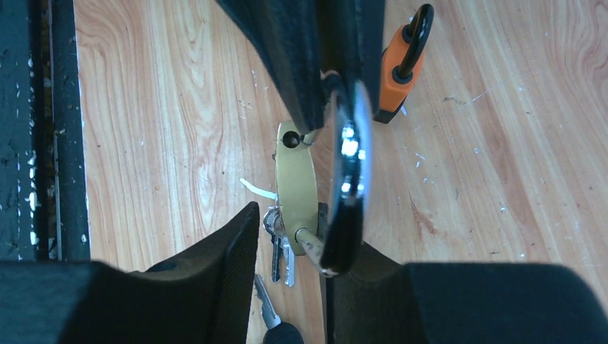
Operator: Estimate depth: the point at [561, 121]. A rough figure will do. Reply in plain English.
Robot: Maybe 20 centimetres.
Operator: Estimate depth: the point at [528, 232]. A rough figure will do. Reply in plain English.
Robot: Maybe 19 centimetres.
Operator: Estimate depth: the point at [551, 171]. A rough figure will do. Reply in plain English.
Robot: Maybe 20 centimetres.
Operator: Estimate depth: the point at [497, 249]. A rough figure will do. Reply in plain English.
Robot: Maybe 19 centimetres.
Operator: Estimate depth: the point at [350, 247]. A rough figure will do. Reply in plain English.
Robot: Maybe 6 centimetres.
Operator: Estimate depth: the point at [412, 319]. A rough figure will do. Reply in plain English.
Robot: Maybe 3 centimetres.
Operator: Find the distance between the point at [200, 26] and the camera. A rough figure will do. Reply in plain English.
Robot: It's about 22 centimetres away.
